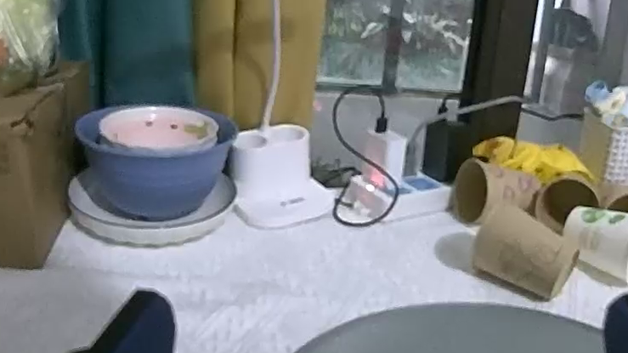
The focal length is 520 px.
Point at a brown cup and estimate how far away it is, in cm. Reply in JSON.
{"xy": [484, 186], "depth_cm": 57.9}
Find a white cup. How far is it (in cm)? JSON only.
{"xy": [612, 240], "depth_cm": 46.5}
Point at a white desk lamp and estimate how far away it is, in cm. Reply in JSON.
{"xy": [268, 163], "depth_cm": 54.3}
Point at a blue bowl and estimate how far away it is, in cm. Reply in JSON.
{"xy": [140, 182], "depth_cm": 42.8}
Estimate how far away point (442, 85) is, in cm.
77.9
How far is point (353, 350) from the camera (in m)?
0.352
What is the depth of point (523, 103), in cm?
75.2
